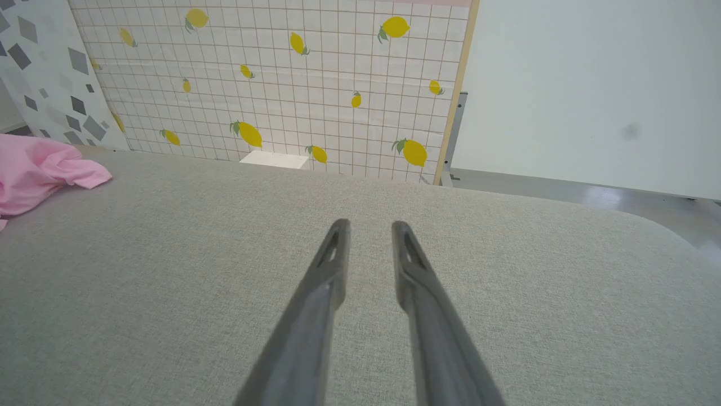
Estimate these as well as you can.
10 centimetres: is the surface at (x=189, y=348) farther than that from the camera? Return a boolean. True
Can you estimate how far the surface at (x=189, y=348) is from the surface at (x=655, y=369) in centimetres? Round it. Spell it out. Thirty-seven centimetres
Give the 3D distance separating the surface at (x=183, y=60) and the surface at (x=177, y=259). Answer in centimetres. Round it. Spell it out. Eighty-eight centimetres
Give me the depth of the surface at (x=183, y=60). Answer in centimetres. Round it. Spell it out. Eighty-nine centimetres
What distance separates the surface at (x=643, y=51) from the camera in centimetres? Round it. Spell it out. Seventy-nine centimetres
